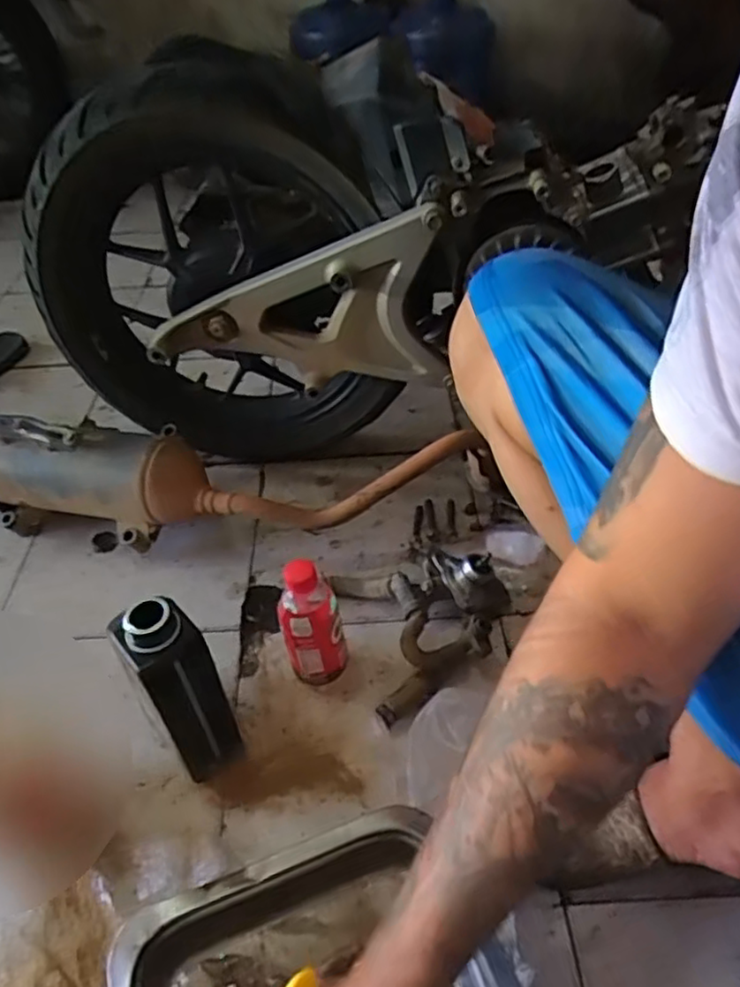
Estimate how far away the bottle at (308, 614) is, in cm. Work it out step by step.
Edges: (296, 559), (323, 684)
Physical size ≈ 13.1 cm
Size in the image = √((323 - 296)² + (684 - 559)²) = 128 px
Focal length ≈ 660 px
Distance from the camera = focal length × physical size / size in the image = 660 × 13.1 / 128 = 67.5 cm
